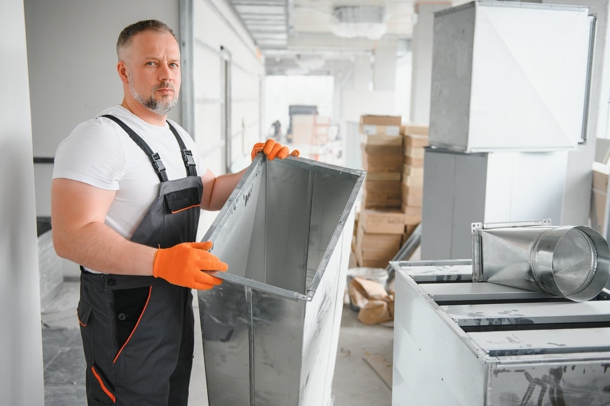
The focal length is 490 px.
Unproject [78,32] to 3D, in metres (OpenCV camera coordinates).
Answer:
(-1.70, -1.28, 3.71)

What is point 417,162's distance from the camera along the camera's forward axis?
5.25 meters

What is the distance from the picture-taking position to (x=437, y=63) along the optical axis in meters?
3.20

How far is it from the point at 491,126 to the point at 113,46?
2763mm

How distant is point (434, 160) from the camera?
3238 millimetres

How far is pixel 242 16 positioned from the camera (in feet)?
23.6

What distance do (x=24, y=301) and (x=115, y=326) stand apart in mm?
377

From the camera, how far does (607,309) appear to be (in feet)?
4.59

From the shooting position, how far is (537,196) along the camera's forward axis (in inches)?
118

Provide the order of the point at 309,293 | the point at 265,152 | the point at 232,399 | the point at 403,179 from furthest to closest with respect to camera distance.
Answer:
the point at 403,179 → the point at 265,152 → the point at 232,399 → the point at 309,293

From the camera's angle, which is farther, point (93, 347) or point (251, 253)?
point (251, 253)

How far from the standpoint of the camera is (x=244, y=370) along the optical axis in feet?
4.70

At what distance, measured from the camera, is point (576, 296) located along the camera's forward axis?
146 cm

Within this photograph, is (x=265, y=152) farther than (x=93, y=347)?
Yes

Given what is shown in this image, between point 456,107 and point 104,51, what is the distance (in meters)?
2.61

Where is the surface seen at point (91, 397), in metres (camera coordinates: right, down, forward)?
(-0.73, 0.67, 1.70)

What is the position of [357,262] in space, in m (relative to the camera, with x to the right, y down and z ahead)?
(0.66, 0.76, 6.29)

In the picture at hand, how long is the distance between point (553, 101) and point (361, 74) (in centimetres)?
1386

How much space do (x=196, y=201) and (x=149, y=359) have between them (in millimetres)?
565

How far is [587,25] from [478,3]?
0.68 meters

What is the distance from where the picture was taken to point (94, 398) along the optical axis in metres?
1.68

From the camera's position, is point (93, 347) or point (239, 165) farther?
point (239, 165)

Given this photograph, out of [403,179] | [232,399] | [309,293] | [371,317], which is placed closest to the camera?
[309,293]
